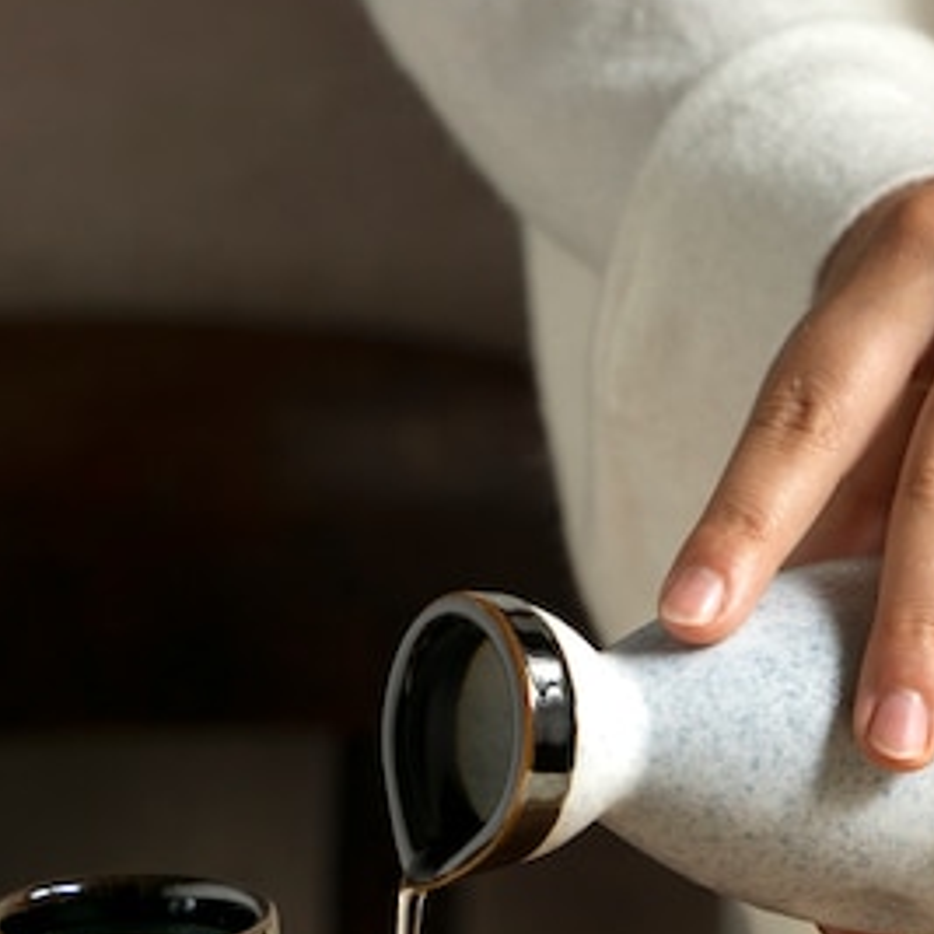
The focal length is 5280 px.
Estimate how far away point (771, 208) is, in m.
1.162
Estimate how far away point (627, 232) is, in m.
1.218
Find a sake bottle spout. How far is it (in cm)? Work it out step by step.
Pixel: (498, 736)
Endpoints: (453, 879), (533, 606)
Apparent size = √((533 - 453)² + (879 - 606)²) = 284 px
Real size ≈ 5.0 cm
Distance = focal length · real size / apparent size = 5280 · 5.0 / 284 = 93.0 cm
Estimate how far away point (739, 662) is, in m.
0.921
